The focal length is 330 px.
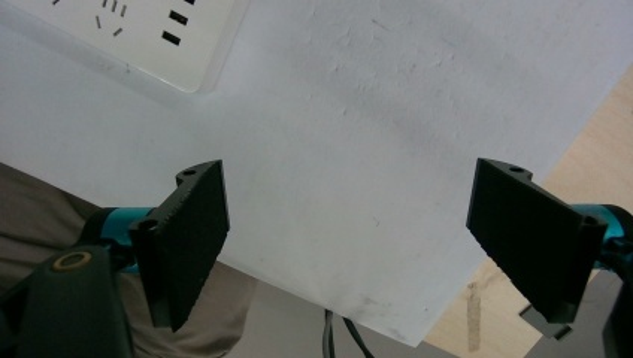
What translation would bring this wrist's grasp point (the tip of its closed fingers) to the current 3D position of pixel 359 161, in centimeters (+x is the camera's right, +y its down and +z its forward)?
(2.6, -2.0, 15.4)

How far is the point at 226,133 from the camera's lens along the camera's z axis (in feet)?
0.861

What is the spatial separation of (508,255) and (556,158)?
0.227 metres

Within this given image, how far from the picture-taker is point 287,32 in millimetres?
240

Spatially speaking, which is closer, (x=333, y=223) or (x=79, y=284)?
(x=79, y=284)

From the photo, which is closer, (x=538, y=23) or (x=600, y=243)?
(x=600, y=243)

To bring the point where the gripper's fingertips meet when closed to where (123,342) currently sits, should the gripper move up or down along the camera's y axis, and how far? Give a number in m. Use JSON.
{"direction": "down", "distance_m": 0.016}

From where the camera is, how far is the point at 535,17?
233mm

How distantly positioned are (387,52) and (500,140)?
0.378 ft

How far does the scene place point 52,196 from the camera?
0.433 meters

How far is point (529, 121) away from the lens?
0.254 m

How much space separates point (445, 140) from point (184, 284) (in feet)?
0.768

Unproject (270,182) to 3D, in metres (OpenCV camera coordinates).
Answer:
(-0.038, 0.004, 0.273)

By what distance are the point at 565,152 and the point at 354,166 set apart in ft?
0.596

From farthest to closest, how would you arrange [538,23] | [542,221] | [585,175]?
1. [585,175]
2. [538,23]
3. [542,221]

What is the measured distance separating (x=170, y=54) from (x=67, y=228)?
37.1 centimetres

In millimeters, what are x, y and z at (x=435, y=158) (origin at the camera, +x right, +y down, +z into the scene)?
(97, -16, 264)

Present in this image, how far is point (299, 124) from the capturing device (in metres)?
0.259

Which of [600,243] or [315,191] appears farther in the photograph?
[315,191]

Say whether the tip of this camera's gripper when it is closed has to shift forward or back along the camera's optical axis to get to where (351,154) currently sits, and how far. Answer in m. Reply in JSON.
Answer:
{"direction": "forward", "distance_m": 0.152}

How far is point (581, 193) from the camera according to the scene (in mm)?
286

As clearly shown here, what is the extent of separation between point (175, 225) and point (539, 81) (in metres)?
0.279

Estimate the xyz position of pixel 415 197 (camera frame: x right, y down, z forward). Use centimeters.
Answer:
(8.4, 1.6, 27.3)

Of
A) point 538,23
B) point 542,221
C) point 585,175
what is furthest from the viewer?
point 585,175

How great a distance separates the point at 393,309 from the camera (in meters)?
0.304

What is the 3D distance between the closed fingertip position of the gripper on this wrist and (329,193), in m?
0.162

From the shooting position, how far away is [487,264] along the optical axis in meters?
0.309
